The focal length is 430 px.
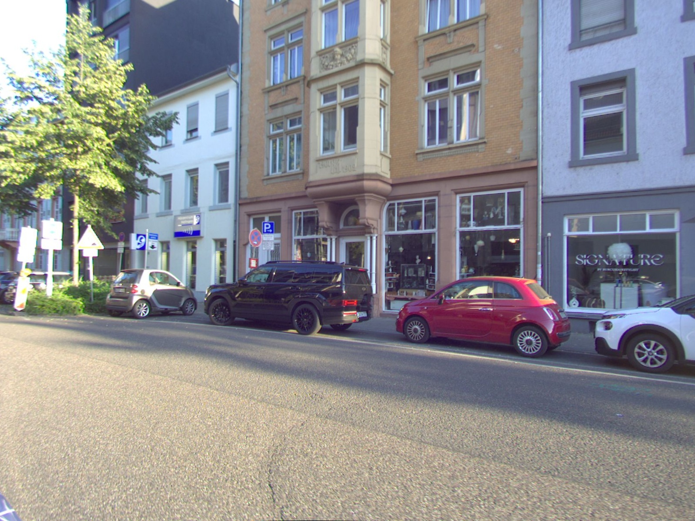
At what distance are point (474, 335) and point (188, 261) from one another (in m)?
16.0

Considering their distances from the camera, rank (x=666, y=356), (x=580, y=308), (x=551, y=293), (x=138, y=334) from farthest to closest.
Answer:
(x=580, y=308), (x=138, y=334), (x=551, y=293), (x=666, y=356)

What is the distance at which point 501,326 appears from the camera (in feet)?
28.3

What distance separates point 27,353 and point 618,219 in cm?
1319

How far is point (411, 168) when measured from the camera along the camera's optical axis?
14.3m

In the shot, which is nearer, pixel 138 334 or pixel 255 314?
pixel 138 334

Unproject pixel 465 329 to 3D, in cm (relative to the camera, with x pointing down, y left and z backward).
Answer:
(137, -239, -906)

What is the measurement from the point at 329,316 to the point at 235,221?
10240 mm

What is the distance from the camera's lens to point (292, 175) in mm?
16965

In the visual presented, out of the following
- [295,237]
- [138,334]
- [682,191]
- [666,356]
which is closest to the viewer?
[666,356]

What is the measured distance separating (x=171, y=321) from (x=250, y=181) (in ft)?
25.3

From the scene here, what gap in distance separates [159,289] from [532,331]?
10770mm

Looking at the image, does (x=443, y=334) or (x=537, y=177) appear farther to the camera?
(x=537, y=177)

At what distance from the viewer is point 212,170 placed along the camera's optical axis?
1975cm

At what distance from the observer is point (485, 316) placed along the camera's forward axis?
8.79m

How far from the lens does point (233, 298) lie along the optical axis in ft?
37.3

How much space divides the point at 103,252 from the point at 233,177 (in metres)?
6.39

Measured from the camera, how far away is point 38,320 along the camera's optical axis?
481 inches

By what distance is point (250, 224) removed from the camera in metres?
18.6

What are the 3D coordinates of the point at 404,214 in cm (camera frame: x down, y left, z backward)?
(-179, -224, -1767)

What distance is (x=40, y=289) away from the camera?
15.9 meters

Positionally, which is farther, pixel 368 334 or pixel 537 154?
pixel 537 154

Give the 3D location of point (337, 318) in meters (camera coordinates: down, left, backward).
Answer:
(1.27, 0.24, -9.87)
